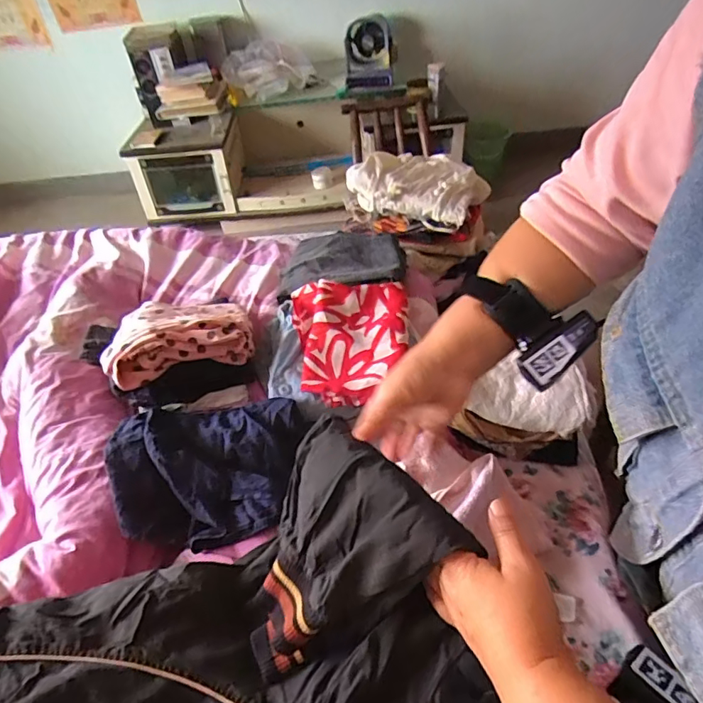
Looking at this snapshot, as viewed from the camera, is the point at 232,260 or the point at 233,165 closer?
the point at 232,260

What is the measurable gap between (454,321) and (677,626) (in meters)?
0.255

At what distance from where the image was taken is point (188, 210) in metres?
2.208

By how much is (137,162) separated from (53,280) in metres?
1.232

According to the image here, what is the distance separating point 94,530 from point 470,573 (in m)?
0.450

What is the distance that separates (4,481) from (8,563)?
0.581 feet

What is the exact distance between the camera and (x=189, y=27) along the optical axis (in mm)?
2106

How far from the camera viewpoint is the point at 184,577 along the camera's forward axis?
45.6 cm

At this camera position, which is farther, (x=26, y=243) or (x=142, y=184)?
(x=142, y=184)

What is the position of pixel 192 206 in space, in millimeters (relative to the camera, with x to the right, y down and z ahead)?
(-721, -657, 2233)

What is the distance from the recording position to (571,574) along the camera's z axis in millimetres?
601

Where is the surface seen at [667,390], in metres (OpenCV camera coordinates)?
(0.171, 0.021, 0.267)

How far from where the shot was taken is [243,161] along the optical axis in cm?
227.6

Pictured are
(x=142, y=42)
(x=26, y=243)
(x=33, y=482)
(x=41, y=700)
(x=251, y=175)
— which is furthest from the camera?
(x=251, y=175)

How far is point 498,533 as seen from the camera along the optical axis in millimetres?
343

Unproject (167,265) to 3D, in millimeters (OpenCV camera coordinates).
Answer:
(-394, -185, 1060)

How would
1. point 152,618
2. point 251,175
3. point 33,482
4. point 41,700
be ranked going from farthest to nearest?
point 251,175
point 33,482
point 152,618
point 41,700

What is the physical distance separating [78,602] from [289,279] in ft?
2.075

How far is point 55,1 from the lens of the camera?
2100 millimetres

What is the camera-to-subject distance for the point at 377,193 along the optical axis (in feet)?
3.165

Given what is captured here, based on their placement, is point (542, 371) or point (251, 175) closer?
point (542, 371)

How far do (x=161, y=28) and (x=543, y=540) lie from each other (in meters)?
2.318

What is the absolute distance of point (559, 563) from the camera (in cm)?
61.3
